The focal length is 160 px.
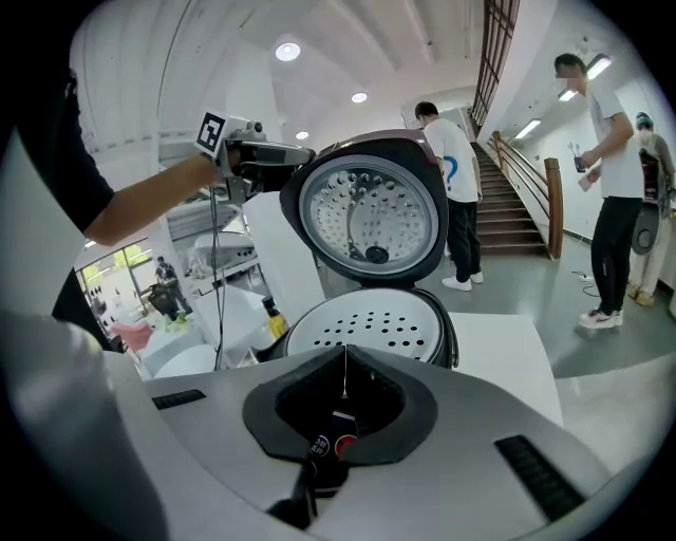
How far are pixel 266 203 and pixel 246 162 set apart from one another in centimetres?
67.1

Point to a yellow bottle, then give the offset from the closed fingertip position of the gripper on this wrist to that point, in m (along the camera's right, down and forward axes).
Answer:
[273, 318], offset (-0.197, 0.086, 0.306)

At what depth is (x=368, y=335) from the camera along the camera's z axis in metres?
0.268

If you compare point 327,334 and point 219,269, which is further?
point 219,269

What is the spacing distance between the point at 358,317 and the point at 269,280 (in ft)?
2.519

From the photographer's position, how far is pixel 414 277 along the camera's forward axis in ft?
0.986

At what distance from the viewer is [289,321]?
98.3 centimetres

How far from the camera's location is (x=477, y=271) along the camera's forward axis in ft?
4.685

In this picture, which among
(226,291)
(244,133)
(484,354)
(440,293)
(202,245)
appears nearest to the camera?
(244,133)

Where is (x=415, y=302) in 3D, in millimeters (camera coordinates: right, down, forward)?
(123, 59, 264)

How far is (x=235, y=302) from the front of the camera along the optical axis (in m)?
1.433

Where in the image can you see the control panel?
[326,441]

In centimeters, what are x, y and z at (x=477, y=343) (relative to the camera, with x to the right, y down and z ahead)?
(34.0, 19.3, 31.8)

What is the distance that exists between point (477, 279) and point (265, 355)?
6.395ft

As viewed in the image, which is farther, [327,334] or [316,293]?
[316,293]

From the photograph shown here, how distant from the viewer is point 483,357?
27.8 cm

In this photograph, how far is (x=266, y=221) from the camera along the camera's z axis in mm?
776

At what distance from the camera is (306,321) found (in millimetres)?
283

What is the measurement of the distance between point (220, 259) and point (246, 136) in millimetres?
858
